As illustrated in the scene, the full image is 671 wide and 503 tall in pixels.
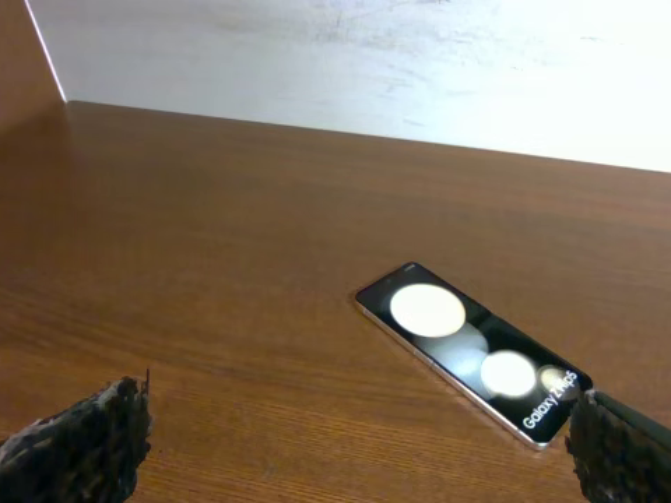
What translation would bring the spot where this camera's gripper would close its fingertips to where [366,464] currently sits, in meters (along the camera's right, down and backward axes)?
(0.012, 0.086, -0.158)

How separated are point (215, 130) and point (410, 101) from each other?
261mm

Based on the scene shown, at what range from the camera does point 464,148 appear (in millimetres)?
592

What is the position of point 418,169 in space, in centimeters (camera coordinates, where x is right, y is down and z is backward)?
(10.1, -9.9, -54.2)

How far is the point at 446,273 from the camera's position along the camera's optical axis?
388 millimetres

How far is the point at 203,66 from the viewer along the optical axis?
61.6cm

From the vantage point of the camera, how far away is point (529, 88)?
21.03 inches

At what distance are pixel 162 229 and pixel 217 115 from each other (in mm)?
276

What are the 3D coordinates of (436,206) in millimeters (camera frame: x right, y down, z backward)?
(108, -48, -475)

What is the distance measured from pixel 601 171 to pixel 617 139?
4.3cm

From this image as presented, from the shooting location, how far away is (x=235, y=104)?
63.5cm

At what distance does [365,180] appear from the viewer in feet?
1.697

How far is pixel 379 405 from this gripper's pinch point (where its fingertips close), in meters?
0.200

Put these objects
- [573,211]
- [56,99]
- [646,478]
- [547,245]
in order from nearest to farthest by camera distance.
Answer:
1. [646,478]
2. [547,245]
3. [573,211]
4. [56,99]

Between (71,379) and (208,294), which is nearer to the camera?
(71,379)

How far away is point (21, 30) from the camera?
624 mm

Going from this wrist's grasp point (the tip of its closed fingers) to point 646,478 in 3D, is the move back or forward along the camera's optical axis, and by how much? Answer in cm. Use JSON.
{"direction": "back", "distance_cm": 2.4}

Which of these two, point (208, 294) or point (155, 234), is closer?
point (208, 294)

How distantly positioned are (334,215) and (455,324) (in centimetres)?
17.8

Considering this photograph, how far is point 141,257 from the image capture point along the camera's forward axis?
1.315 feet

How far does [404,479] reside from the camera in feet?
0.804

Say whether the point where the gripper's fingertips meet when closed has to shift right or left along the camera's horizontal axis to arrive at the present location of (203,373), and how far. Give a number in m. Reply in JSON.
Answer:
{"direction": "left", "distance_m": 0.092}

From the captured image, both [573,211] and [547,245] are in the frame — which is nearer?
[547,245]

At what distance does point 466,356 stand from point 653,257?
0.792 ft

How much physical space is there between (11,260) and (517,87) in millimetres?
552

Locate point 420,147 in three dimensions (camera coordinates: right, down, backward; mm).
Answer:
(112, -137, -590)

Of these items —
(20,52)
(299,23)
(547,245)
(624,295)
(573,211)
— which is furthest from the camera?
(20,52)
